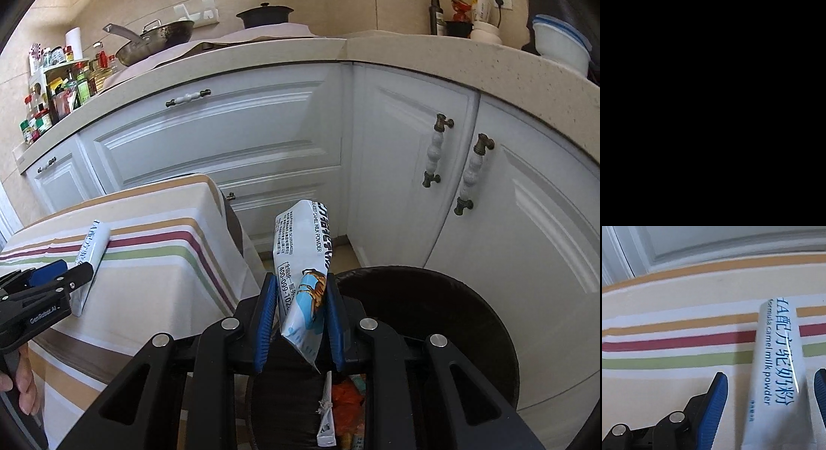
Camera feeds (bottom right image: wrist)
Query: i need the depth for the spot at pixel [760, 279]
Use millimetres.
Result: 211
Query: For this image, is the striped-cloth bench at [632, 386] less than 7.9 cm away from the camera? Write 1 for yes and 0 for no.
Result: 0
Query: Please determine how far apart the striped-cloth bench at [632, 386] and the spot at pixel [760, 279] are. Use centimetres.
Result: 16.4
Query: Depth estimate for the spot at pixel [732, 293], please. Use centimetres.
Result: 20.5
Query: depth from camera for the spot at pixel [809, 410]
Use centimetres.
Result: 10.8
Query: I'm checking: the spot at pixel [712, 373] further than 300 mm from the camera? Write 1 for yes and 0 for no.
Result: 0
